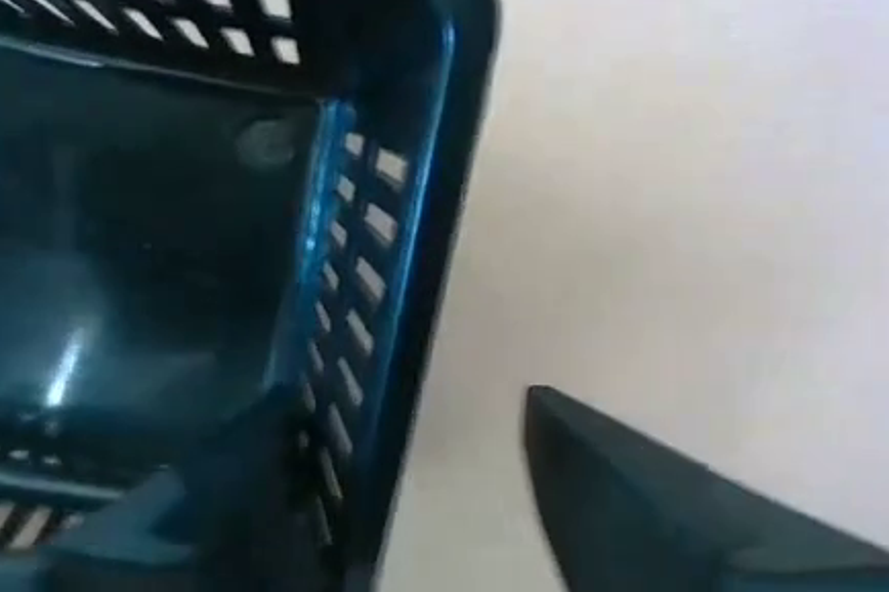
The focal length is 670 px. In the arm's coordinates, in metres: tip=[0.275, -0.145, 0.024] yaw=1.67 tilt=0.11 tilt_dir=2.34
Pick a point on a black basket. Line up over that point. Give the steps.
Black basket: at (62, 230)
Going straight down, the gripper lands at: (384, 333)
Error right in the image ≈ -0.067 m
Error up in the image ≈ 0.024 m
Image right, in the arm's axes = (cos(yaw), sin(yaw)) = (cos(1.67), sin(1.67)) = (-0.099, 0.995)
Image up, in the arm's axes = (-sin(yaw), cos(yaw)) = (-0.995, -0.099)
Move = error right × image right + error up × image up = -0.067 × (-0.099, 0.995) + 0.024 × (-0.995, -0.099) = (-0.017, -0.069) m
Target = tip + move = (0.275, -0.145) + (-0.017, -0.069) = (0.258, -0.214) m
Length of the move = √((-0.017)² + (-0.069)²) = 0.071 m
Lined up before moving (within 0.02 m)? 0.071 ≥ 0.02, so no
